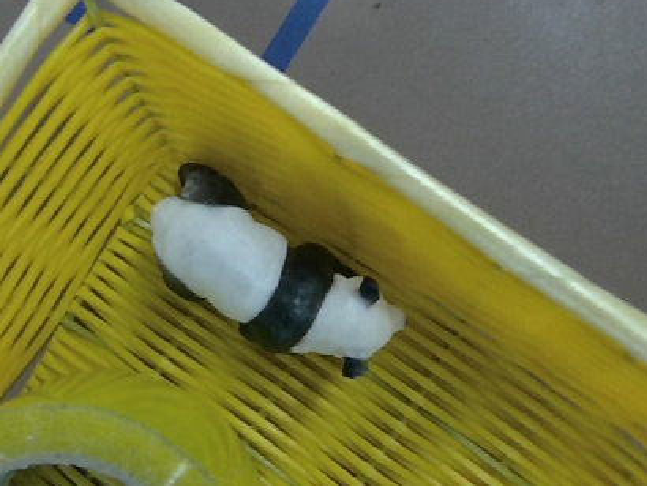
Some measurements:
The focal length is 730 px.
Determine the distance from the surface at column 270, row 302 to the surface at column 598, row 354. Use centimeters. 9.1 centimetres
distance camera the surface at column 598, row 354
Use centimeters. 20.5 centimetres
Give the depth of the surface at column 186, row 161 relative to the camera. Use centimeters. 24.4 centimetres
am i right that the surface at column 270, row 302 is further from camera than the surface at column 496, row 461 No
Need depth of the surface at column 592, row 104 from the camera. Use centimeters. 23.6 centimetres
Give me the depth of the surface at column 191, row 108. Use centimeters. 21.2 centimetres
